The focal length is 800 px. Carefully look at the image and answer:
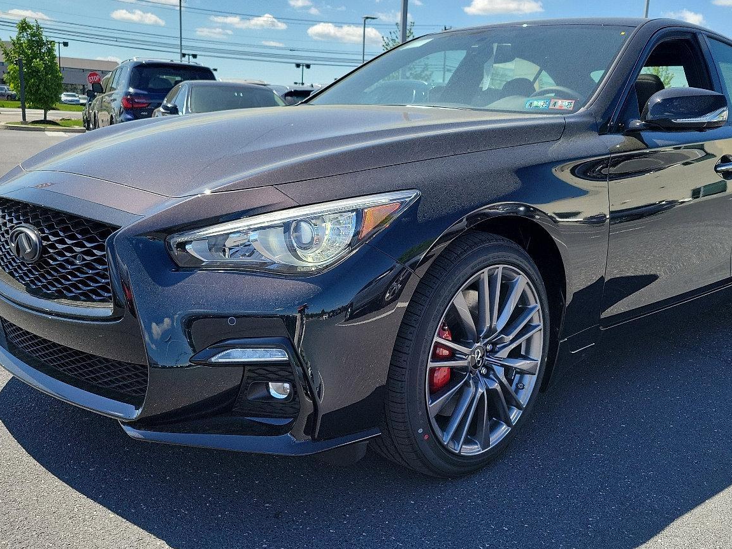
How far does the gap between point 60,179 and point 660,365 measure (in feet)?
9.32

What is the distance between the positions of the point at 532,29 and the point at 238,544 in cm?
264

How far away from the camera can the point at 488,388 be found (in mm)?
2684

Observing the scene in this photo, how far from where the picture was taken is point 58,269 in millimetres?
2444

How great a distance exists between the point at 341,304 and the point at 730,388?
7.55 ft

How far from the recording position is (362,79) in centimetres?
414

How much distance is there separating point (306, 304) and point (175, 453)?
0.96 metres

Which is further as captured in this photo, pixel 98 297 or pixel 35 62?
pixel 35 62

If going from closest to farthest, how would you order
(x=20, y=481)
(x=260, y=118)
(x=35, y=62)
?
(x=20, y=481) → (x=260, y=118) → (x=35, y=62)

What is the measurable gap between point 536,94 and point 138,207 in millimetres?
1766

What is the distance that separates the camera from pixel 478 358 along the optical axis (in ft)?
8.63

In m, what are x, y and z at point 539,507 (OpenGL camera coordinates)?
(0.55, -0.73, -2.49)

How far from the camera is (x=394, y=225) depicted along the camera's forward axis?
225 cm

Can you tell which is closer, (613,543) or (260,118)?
(613,543)

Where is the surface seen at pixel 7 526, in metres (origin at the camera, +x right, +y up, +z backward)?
(-1.00, -0.70, -2.28)

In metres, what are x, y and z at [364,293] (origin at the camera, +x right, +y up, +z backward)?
(0.00, -0.05, -2.18)

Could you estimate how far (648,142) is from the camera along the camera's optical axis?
313 centimetres

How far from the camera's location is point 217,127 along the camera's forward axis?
2.98 m

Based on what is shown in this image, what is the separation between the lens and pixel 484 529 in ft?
7.72

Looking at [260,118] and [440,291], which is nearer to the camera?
[440,291]

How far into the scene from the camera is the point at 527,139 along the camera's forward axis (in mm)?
2744

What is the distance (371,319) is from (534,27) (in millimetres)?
2117

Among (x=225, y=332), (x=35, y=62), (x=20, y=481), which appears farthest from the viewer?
(x=35, y=62)
